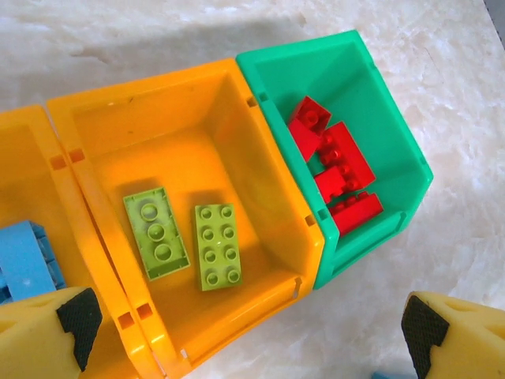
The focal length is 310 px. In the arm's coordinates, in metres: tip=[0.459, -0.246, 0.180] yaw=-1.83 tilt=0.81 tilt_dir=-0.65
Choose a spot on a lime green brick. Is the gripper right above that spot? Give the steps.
Lime green brick: at (162, 249)
Going straight down, the gripper lands at: (170, 290)
Offset right in the image: about -0.009 m
Offset up in the image: about 0.030 m
Image right, in the arm's axes = (cos(yaw), sin(yaw)) = (cos(-1.83), sin(-1.83)) = (-0.256, -0.967)
Image up, in the arm's axes = (-sin(yaw), cos(yaw)) = (0.967, -0.256)
Move = offset right * image right + offset up * image up = -0.009 * (-0.256, -0.967) + 0.030 * (0.967, -0.256) = (0.031, 0.001) m
Goal = tip + move = (0.459, -0.246) + (0.031, 0.001) = (0.490, -0.245) m
Distance to move = sqrt(0.031^2 + 0.001^2) = 0.031 m
Lined up (within 0.02 m)? 0.031 >= 0.02, so no
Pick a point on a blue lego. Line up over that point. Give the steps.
Blue lego: at (30, 272)
Going straight down, the gripper lands at: (170, 290)
Offset right in the image: about -0.081 m
Offset up in the image: about 0.010 m
Image right, in the arm's axes = (cos(yaw), sin(yaw)) = (cos(-1.83), sin(-1.83)) = (-0.256, -0.967)
Image up, in the arm's axes = (-sin(yaw), cos(yaw)) = (0.967, -0.256)
Move = offset right * image right + offset up * image up = -0.081 * (-0.256, -0.967) + 0.010 * (0.967, -0.256) = (0.030, 0.076) m
Goal = tip + move = (0.459, -0.246) + (0.030, 0.076) = (0.489, -0.170) m
Distance to move = sqrt(0.030^2 + 0.076^2) = 0.082 m
Lined up to begin with (within 0.02 m)? 0.082 >= 0.02, so no
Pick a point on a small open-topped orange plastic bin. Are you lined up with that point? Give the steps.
Small open-topped orange plastic bin: at (186, 132)
Going straight down, the gripper lands at: (170, 290)
Offset right in the image: about 0.003 m
Offset up in the image: about 0.131 m
Image right, in the arm's axes = (cos(yaw), sin(yaw)) = (cos(-1.83), sin(-1.83)) = (-0.256, -0.967)
Image up, in the arm's axes = (-sin(yaw), cos(yaw)) = (0.967, -0.256)
Move = offset right * image right + offset up * image up = 0.003 * (-0.256, -0.967) + 0.131 * (0.967, -0.256) = (0.126, -0.036) m
Goal = tip + move = (0.459, -0.246) + (0.126, -0.036) = (0.585, -0.282) m
Distance to move = sqrt(0.126^2 + (-0.036)^2) = 0.131 m
Lined up (within 0.02 m)? 0.131 >= 0.02, so no
